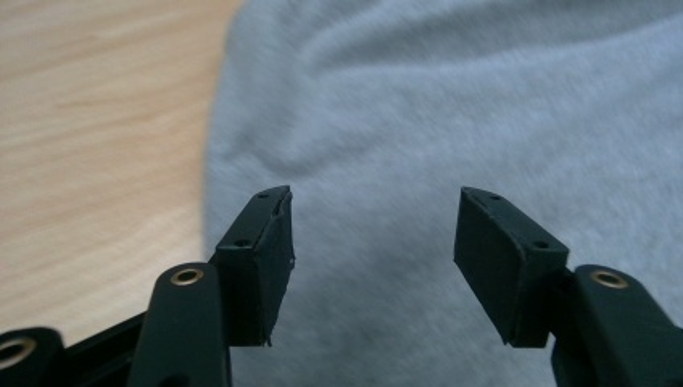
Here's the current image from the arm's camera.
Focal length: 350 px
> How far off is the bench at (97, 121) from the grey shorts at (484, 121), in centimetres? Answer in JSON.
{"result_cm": 20.2}
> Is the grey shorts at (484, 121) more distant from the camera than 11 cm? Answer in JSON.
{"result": true}
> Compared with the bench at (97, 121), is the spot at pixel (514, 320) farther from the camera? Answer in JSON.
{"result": false}
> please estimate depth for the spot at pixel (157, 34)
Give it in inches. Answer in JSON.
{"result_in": 8.8}
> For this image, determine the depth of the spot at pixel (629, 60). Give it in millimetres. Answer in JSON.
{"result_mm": 197}
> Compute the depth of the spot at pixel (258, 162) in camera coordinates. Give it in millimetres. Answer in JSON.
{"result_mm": 167}
